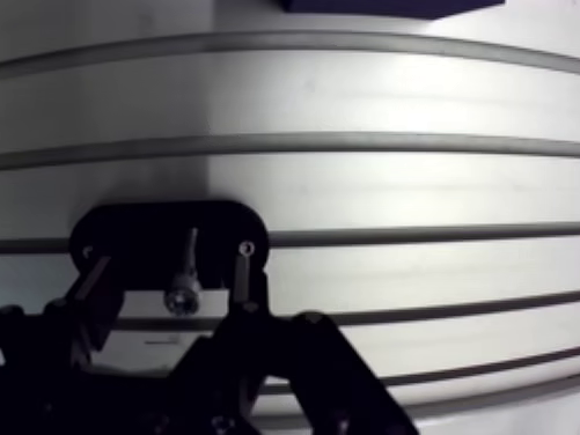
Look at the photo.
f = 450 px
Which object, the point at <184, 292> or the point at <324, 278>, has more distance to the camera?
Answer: The point at <324, 278>
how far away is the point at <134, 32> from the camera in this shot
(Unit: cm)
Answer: 18.9 cm
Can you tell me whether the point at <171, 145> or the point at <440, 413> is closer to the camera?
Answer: The point at <171, 145>
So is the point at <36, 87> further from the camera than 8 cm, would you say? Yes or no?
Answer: Yes
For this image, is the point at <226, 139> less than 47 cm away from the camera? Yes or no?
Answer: Yes
